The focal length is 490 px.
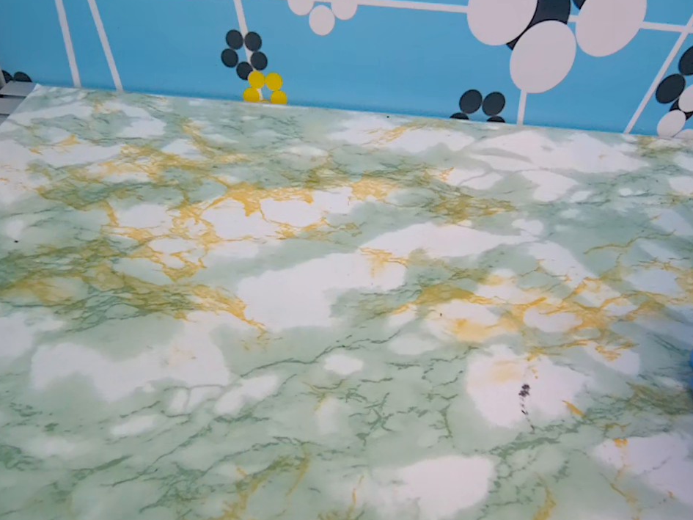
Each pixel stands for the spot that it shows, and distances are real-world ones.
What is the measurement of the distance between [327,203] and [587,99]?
29.3cm

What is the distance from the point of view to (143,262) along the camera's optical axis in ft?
0.852

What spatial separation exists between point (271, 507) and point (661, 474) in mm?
161

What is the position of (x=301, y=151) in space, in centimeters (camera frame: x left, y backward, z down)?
(3.2, -35.7, -7.2)

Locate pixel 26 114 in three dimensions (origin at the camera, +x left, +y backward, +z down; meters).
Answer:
(0.227, -0.351, -0.095)

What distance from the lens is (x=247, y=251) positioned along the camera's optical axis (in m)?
0.274

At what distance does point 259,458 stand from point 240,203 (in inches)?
6.29

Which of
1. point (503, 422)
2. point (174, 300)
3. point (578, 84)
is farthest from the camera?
point (578, 84)

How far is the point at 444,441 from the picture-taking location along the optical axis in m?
0.203

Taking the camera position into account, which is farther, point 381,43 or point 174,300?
point 381,43

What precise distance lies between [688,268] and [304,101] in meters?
0.315

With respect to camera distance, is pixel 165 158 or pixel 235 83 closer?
pixel 165 158

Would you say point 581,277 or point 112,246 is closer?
point 112,246

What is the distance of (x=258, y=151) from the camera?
0.351m

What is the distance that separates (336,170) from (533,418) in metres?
0.198

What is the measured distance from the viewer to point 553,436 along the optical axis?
0.690ft

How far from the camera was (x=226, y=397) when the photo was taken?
0.207m

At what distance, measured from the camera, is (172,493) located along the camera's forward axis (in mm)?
176

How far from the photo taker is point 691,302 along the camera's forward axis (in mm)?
284

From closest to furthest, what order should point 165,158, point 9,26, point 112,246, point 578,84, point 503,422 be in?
point 503,422 → point 112,246 → point 165,158 → point 9,26 → point 578,84

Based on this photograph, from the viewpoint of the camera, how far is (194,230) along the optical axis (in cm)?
28.2

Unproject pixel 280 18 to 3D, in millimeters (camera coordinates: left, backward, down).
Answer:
(53, -408, -179)

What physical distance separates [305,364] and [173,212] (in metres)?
0.129
